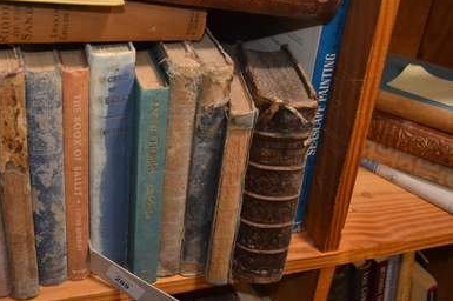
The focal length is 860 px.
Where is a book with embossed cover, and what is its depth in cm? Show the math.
Location: (273, 161)
Edge pixels: (261, 281), (285, 46)
Size in pixels = √((285 - 261)² + (281 - 46)²) = 236 px
Actual size ≈ 19.7 cm
Distance from the camera = focal length · actual size / size in pixels = 860 · 19.7 / 236 = 71.8 cm
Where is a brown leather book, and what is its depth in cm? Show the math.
Location: (13, 168)
Edge pixels: (1, 48), (25, 298)
Size in pixels = √((25 - 1)² + (298 - 48)²) = 251 px
Actual size ≈ 19.6 cm
Distance from the camera = focal length · actual size / size in pixels = 860 · 19.6 / 251 = 67.2 cm
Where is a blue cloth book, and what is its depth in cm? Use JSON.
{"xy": [315, 68], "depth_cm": 73.2}
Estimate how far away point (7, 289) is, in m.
0.74
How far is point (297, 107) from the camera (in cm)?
68.3
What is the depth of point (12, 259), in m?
0.71
